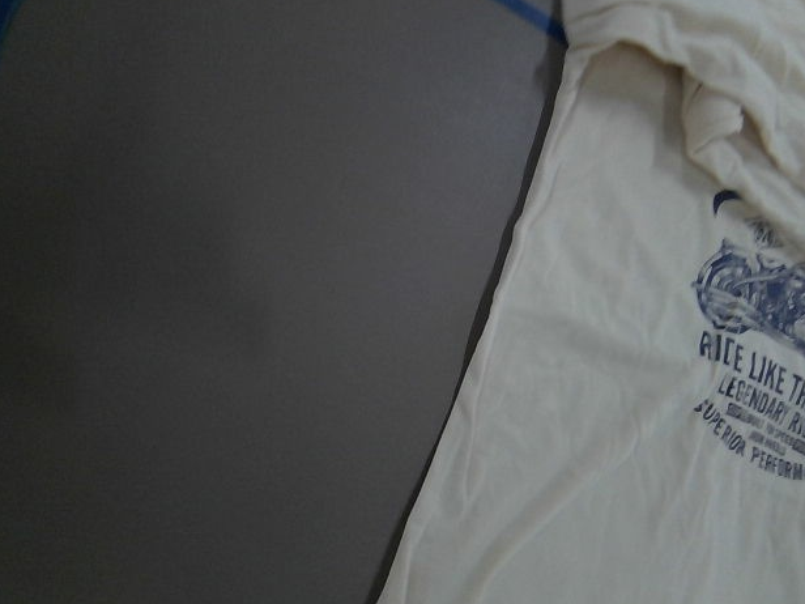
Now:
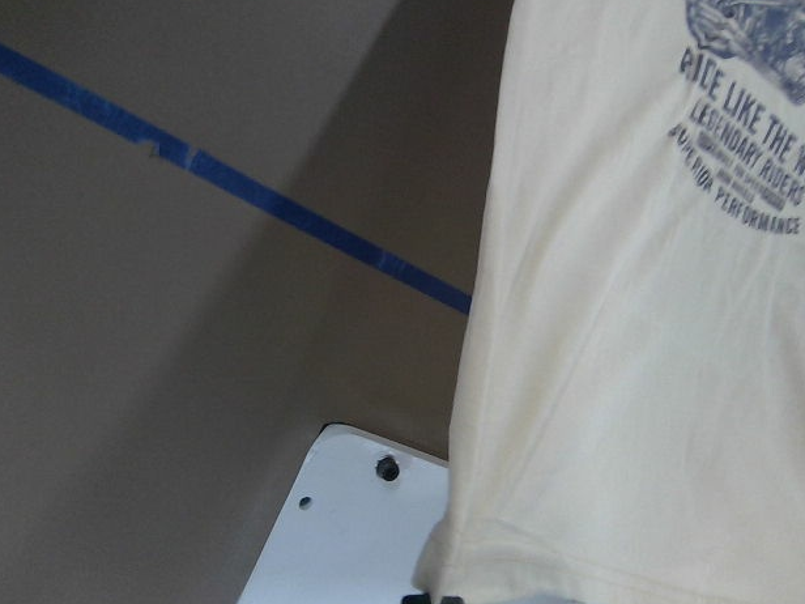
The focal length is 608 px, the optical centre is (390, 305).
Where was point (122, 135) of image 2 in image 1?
out of view
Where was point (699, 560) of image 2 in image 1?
out of view
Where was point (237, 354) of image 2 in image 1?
out of view
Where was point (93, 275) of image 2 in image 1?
out of view
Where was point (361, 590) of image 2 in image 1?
out of view
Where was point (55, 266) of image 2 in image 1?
out of view
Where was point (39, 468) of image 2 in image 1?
out of view
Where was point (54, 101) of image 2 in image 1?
out of view
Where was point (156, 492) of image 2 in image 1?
out of view
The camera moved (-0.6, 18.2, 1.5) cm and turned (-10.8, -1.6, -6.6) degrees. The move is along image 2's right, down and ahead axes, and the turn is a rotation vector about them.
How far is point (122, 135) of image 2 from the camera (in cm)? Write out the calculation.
In image 1: out of view, so can't triangulate
Depth ≈ 24.8 cm
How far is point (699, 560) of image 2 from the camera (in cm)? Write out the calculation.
In image 1: out of view, so can't triangulate
Depth ≈ 32.8 cm
